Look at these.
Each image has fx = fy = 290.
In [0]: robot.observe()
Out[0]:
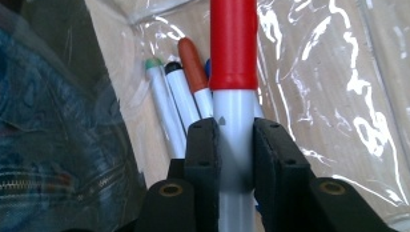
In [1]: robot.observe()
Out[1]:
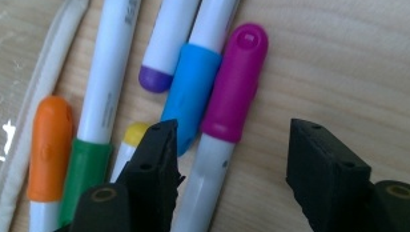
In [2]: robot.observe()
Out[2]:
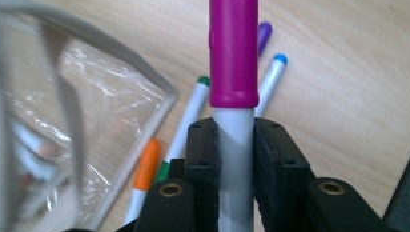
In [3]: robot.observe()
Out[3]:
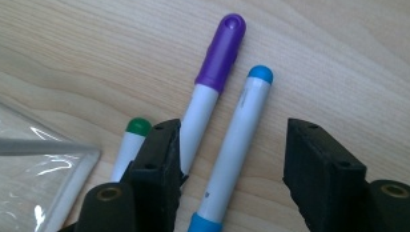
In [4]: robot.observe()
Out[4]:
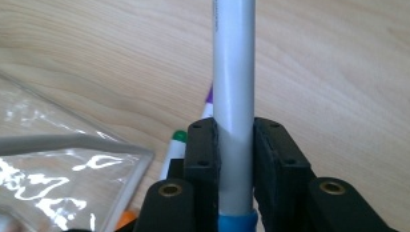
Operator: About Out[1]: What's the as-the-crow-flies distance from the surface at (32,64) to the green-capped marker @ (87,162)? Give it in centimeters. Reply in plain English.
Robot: I get 6.0 cm.
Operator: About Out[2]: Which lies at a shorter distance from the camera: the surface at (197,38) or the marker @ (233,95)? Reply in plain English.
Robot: The marker @ (233,95) is the nearer one.
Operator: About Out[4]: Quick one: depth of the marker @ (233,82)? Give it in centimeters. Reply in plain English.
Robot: Approximately 10.1 cm.
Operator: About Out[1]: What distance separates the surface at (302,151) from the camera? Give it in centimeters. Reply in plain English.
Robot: Its depth is about 8.5 cm.
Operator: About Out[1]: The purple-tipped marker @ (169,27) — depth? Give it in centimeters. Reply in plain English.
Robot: Estimated at 12.0 cm.
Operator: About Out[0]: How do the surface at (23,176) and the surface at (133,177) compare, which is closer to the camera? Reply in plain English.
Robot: I'd say the surface at (23,176).
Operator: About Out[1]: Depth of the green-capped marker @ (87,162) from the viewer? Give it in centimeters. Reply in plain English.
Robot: Its depth is about 12.7 cm.
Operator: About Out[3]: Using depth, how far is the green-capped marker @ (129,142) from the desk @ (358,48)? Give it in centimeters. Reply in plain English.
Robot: Straight line: 14.6 cm.
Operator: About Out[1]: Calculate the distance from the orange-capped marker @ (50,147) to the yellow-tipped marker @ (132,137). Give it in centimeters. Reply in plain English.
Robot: Just about 3.9 cm.
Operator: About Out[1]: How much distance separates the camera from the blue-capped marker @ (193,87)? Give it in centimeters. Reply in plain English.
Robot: 11.7 cm, roughly.
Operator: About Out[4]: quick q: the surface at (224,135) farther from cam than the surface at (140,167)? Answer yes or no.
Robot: no
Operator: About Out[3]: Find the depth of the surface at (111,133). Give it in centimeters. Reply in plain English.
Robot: It's roughly 17.6 cm from the lens.
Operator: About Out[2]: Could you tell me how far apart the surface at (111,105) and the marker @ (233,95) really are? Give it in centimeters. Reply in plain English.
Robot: Approximately 22.0 cm.
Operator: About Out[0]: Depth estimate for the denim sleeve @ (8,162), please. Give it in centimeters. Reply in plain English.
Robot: Around 20.1 cm.
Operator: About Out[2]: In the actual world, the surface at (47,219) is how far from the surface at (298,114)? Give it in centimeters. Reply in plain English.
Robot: It comes to 26.2 cm.
